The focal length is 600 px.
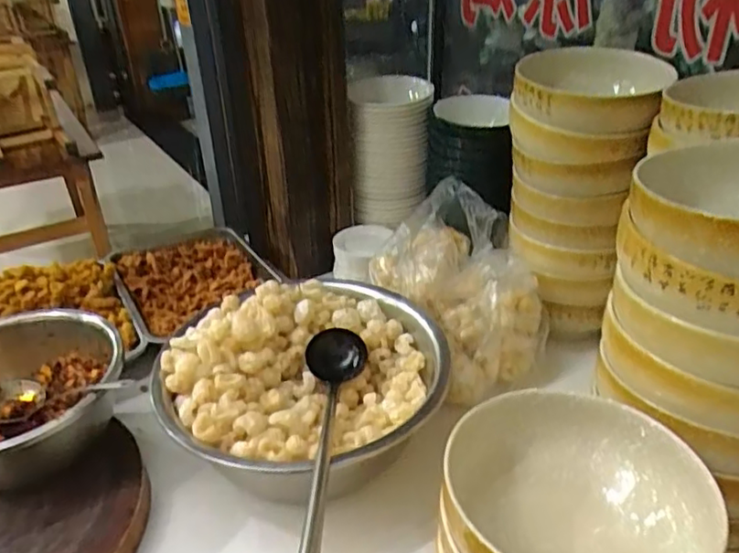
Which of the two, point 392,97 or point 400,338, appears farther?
point 392,97

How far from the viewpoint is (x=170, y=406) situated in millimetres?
686

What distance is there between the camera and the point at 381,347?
82.5 cm

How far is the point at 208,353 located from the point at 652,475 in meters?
0.501

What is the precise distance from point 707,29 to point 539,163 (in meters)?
0.278

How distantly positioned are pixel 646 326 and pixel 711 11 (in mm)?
504

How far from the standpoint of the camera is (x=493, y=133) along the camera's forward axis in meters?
0.965

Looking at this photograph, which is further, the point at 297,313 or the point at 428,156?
the point at 428,156

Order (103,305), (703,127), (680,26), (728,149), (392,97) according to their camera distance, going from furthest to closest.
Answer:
(392,97) > (103,305) > (680,26) > (703,127) > (728,149)

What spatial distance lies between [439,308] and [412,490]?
0.848ft

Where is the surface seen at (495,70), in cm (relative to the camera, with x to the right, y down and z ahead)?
(23.7, -38.8, 112.9)

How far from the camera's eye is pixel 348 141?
107.9 centimetres

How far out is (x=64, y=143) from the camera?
1917mm

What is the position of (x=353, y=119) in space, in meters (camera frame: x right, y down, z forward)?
(-0.028, -0.273, 1.039)

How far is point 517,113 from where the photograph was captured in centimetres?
79.2

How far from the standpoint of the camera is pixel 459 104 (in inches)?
41.63

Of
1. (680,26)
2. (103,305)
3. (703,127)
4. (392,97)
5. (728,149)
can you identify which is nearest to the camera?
(728,149)

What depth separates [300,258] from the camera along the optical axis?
1.129 metres

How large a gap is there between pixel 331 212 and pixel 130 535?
0.635m

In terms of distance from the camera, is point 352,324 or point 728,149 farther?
point 352,324

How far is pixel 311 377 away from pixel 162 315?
0.369 metres

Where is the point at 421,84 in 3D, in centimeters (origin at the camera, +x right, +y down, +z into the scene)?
(9.3, -34.6, 107.8)

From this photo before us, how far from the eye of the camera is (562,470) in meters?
0.547
